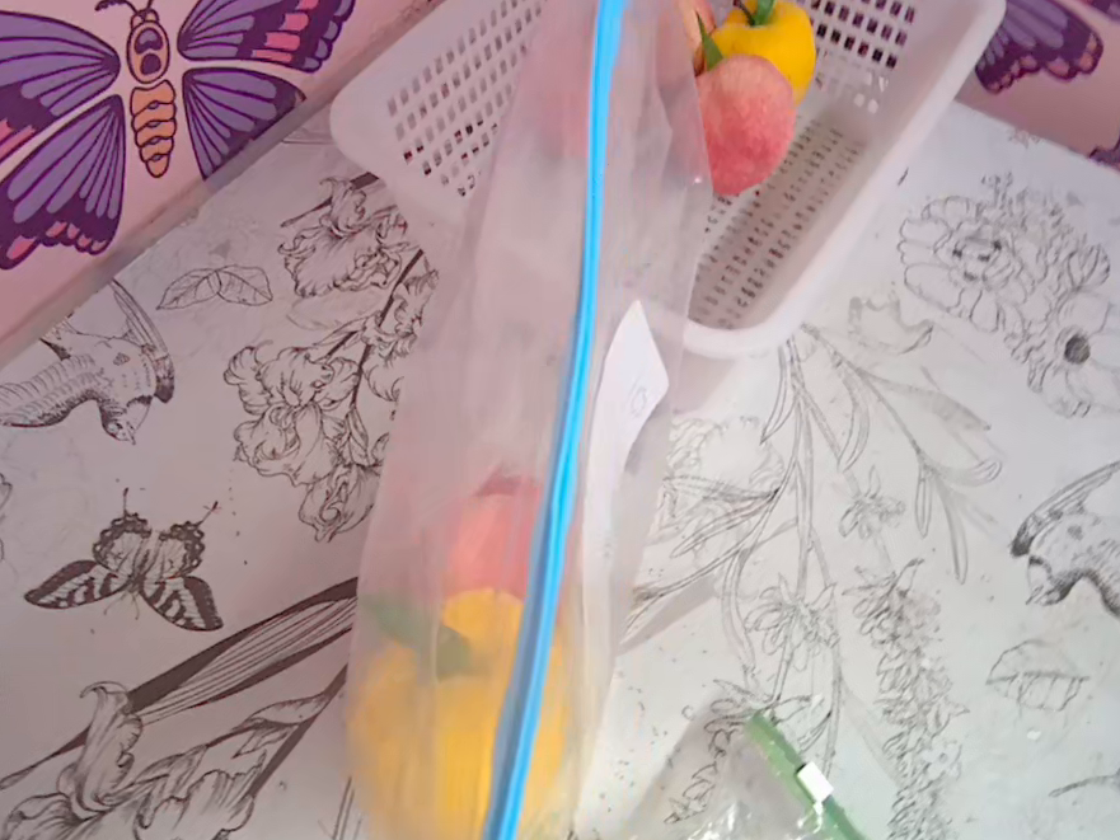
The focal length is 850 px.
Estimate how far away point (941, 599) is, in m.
0.437
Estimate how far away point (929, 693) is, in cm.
41.3
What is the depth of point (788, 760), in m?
0.365
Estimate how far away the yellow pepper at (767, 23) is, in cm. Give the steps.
Real size: about 6.0 cm
Edges: (740, 2), (815, 60)
Apparent size = sqrt((815 - 740)^2 + (60 - 2)^2) = 95 px
Depth = focal length * real size / apparent size = 850 * 6.0 / 95 = 53.7 cm
